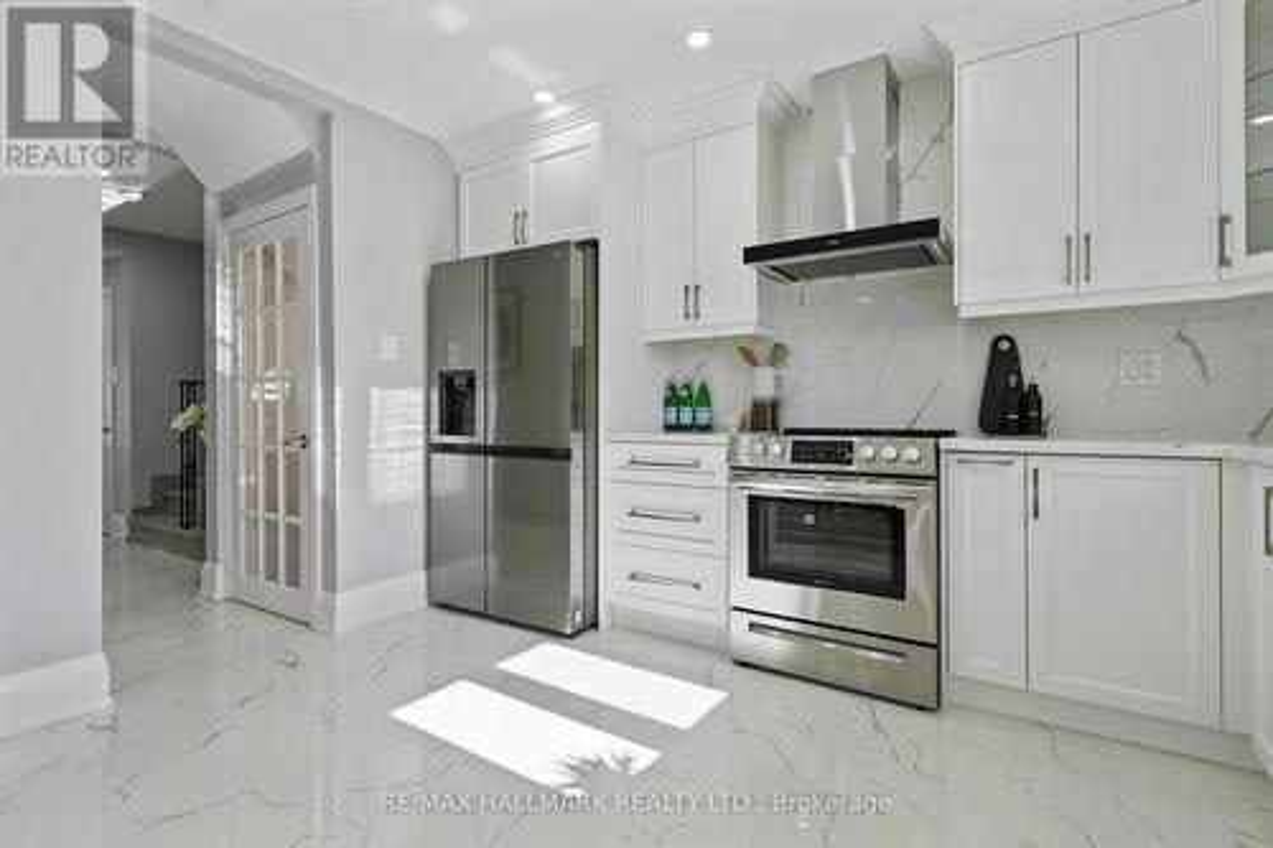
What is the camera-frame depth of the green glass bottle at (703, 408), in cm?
330.1
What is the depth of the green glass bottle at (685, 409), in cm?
332.4
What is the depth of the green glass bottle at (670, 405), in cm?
335.2
